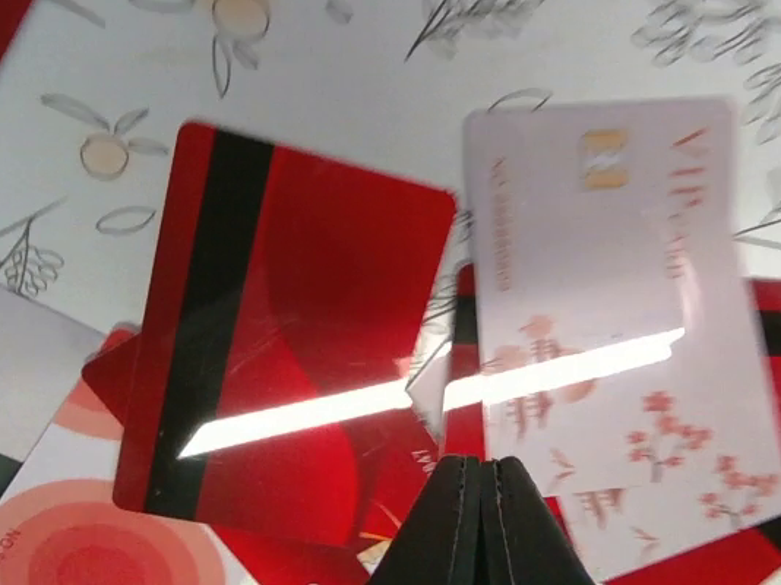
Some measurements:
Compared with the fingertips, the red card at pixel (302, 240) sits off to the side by 36 mm to the left.
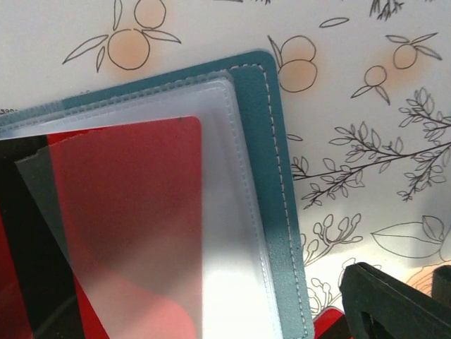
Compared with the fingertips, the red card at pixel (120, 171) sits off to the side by 23 mm to the left.
